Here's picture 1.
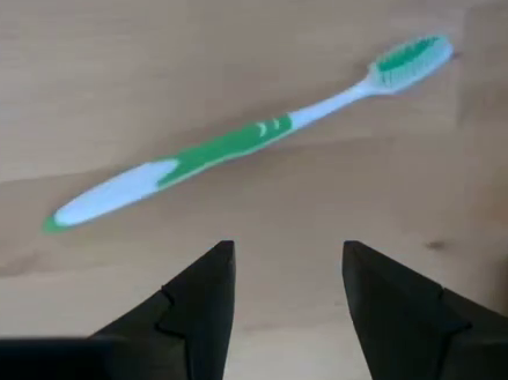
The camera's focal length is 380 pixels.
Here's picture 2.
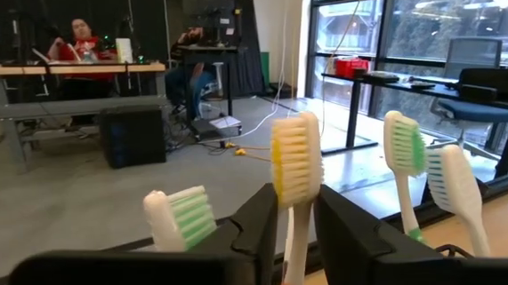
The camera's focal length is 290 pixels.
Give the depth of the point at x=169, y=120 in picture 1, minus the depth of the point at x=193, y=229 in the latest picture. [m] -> 0.086m
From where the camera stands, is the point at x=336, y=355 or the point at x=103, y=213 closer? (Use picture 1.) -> The point at x=103, y=213
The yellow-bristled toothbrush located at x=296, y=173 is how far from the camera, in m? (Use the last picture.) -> 0.096m
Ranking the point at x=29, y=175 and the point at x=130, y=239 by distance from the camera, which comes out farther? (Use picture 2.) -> The point at x=29, y=175
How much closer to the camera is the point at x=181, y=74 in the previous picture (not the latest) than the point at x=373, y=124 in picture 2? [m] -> 3.691m
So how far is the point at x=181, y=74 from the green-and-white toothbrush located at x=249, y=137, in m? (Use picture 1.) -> 0.037m
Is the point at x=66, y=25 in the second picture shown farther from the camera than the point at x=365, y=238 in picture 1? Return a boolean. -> True
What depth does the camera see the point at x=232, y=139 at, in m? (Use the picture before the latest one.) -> 0.159m
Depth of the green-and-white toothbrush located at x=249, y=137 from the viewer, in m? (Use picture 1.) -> 0.159m
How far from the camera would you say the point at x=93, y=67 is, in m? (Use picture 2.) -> 2.366m
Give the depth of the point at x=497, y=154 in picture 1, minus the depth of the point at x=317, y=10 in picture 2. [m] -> -4.762m
